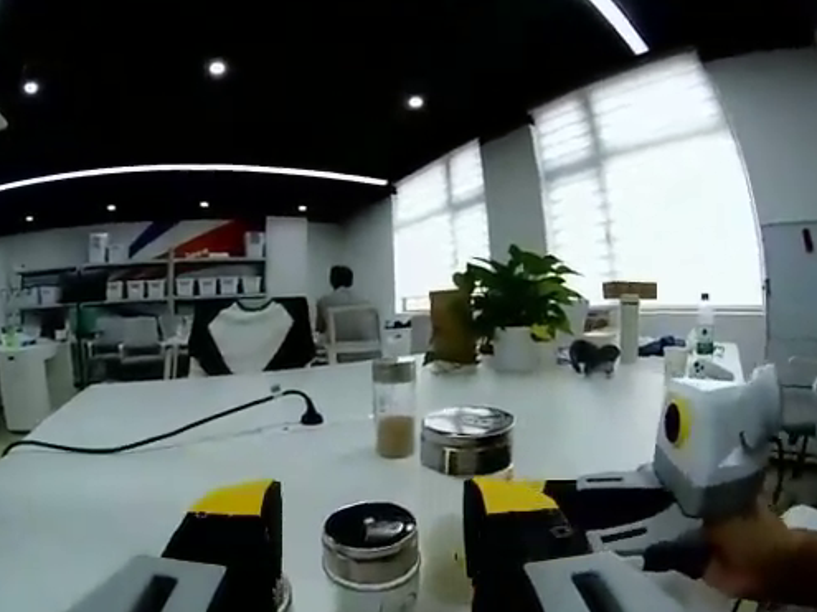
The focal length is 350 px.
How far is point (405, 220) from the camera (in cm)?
427.4
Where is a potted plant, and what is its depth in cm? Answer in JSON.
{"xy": [520, 296], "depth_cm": 90.9}
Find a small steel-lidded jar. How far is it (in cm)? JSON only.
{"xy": [370, 560], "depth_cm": 11.9}
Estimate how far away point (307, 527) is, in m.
0.26
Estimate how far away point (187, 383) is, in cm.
88.4
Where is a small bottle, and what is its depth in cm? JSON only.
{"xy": [391, 373], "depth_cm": 40.9}
